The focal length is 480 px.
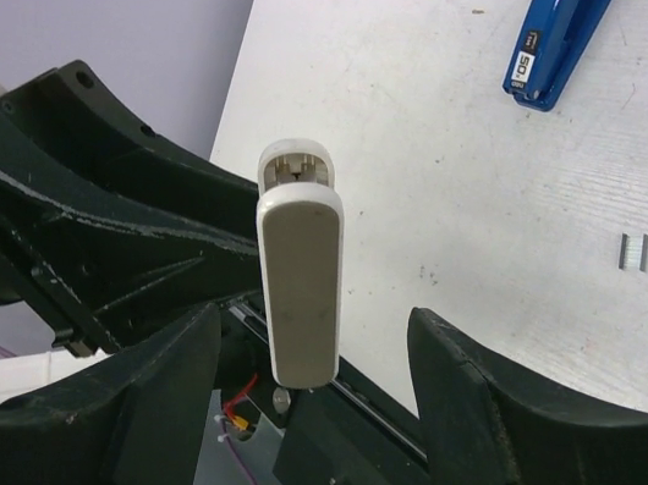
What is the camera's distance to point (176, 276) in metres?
0.185

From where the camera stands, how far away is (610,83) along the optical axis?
33.2 cm

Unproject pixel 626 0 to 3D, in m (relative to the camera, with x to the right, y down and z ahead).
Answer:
(0.208, -0.166, 0.331)

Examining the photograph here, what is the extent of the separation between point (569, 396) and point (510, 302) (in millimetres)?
307

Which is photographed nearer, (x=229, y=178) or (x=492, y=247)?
(x=229, y=178)

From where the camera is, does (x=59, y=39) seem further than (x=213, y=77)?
No

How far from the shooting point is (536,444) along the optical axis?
0.062m

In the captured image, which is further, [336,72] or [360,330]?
[336,72]

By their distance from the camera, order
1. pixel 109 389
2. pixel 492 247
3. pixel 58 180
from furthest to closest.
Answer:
pixel 492 247
pixel 58 180
pixel 109 389

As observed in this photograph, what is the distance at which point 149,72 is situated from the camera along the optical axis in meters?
0.702

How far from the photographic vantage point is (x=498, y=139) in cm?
39.1

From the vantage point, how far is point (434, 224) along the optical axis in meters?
0.427

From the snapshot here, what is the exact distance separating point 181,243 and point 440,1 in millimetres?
389

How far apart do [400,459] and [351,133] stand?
0.327m

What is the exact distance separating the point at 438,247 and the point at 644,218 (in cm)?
15.7

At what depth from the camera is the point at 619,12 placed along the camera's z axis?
13.13 inches

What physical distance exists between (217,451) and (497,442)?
64.0 centimetres

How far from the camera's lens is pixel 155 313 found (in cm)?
19.5

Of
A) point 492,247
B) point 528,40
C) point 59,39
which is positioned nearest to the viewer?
point 528,40

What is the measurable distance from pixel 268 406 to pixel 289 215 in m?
0.455

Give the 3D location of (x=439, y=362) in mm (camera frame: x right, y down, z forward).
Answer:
(27, 28, 110)

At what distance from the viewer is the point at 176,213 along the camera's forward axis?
19.5 cm

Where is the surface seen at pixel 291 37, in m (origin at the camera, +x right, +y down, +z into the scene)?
(-0.041, -0.262, 0.617)
